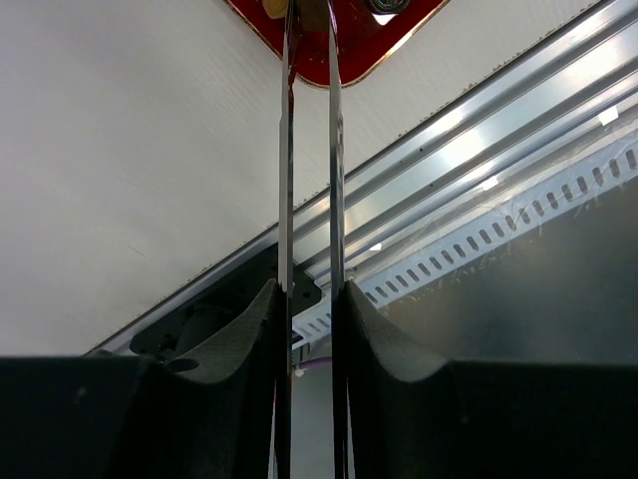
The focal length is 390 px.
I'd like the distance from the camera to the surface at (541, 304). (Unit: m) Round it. 0.37 meters.
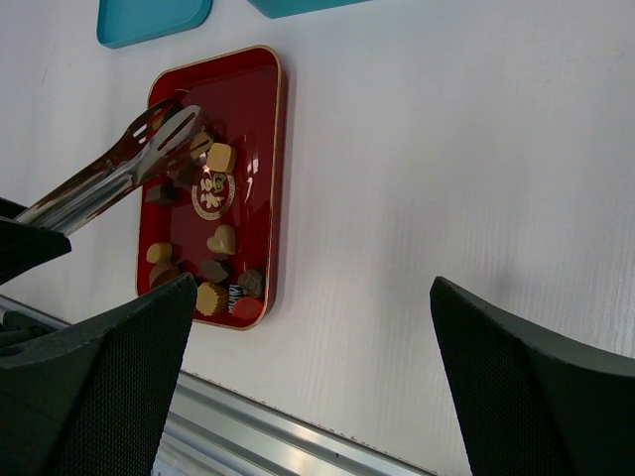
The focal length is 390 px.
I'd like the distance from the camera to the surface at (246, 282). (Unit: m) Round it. 0.32 meters.
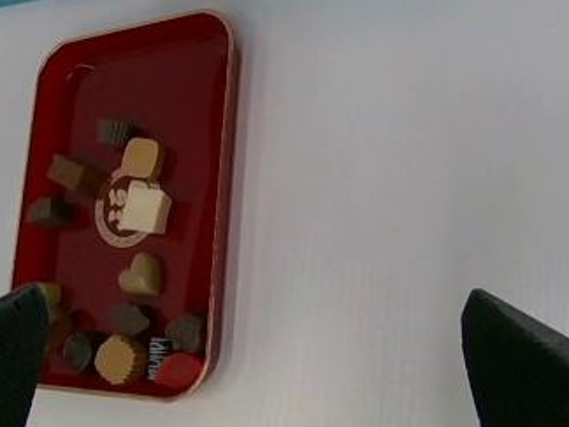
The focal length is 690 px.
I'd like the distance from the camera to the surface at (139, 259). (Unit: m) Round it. 0.42 meters.
